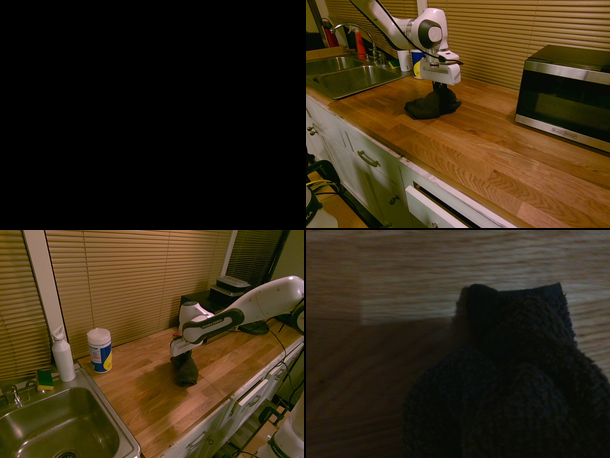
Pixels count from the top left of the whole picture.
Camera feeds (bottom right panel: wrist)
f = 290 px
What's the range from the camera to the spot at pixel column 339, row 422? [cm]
Approximately 16.4 cm.
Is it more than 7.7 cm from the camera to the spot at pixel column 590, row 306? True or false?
True.
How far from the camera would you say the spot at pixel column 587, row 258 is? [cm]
Approximately 17.9 cm.
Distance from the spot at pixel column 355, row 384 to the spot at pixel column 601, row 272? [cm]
Approximately 16.2 cm.
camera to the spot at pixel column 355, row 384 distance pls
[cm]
Approximately 16.4 cm.
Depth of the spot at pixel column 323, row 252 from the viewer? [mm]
Approximately 161 mm.
